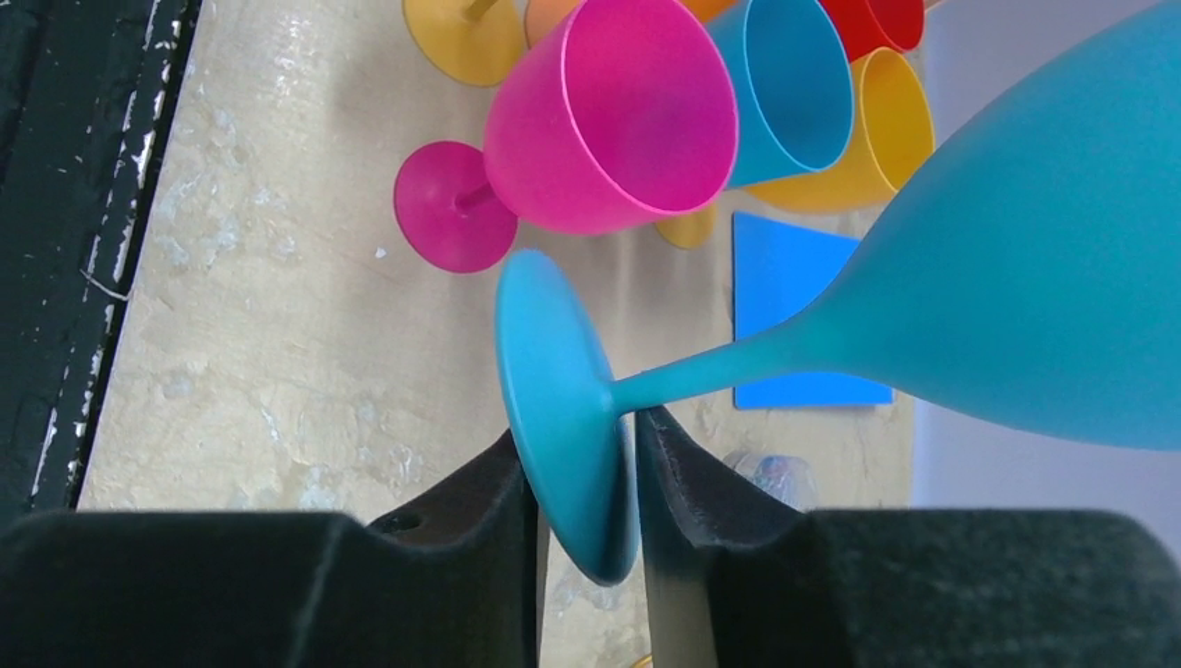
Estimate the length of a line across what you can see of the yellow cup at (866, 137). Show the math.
True size ≈ 9.7 cm
Endpoints: (803, 212), (918, 77)
Apparent size = √((918 − 803)² + (212 − 77)²) = 177 px
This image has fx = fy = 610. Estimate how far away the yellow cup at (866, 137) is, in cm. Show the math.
Depth = focal length × true size ÷ apparent size = 610 × 9.7 ÷ 177 = 33.4 cm
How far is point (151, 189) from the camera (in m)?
0.253
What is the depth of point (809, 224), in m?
0.560
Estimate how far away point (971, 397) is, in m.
0.110
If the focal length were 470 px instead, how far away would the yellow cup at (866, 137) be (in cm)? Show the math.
Depth = focal length × true size ÷ apparent size = 470 × 9.7 ÷ 177 = 25.8 cm
